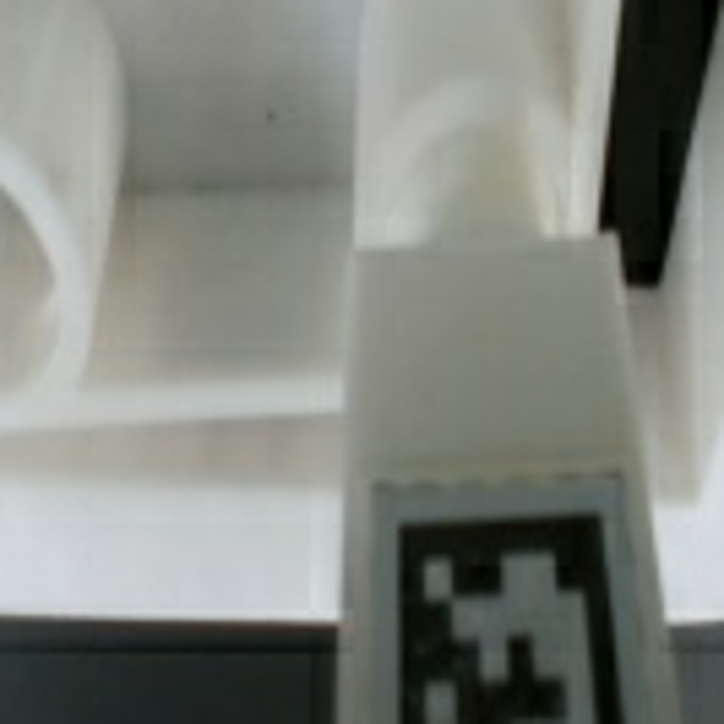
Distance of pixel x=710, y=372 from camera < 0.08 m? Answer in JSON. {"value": false}
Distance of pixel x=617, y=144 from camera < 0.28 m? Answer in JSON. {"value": true}
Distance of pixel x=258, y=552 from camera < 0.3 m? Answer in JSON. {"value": true}
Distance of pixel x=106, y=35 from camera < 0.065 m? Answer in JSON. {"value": false}
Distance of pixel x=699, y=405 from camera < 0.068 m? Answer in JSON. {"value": false}
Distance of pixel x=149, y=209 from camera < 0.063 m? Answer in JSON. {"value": false}
